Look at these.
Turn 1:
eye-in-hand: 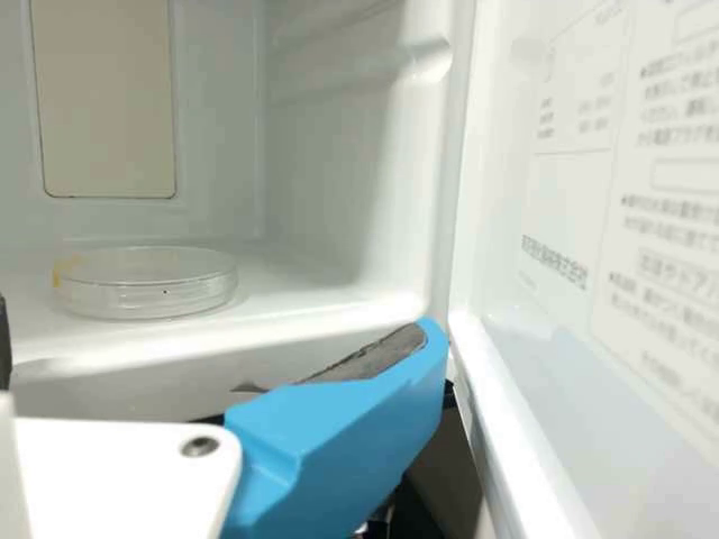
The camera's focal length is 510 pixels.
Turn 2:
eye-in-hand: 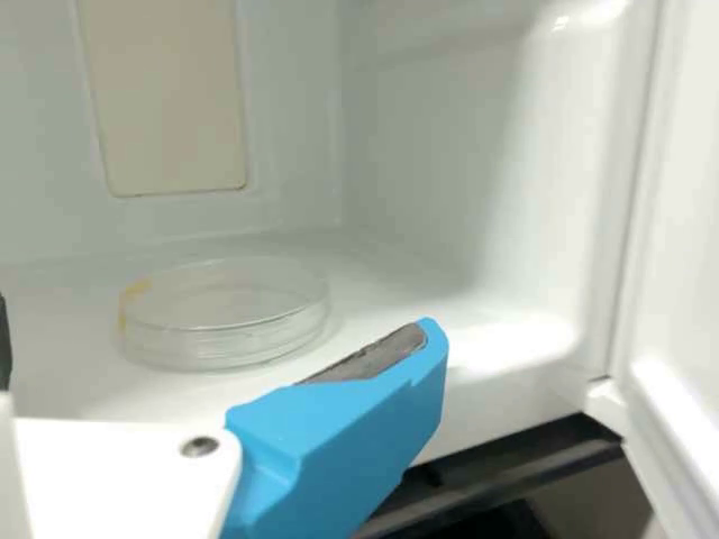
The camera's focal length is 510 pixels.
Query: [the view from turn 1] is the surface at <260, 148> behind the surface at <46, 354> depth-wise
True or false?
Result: true
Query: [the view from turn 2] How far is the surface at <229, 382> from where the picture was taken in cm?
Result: Its depth is about 19.9 cm.
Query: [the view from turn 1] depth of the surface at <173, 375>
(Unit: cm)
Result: It's 21.9 cm away.
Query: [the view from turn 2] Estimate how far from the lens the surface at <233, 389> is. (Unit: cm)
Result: Somewhere near 19.4 cm.
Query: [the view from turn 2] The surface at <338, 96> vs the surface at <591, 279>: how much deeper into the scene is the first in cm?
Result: 21.1 cm, approximately.
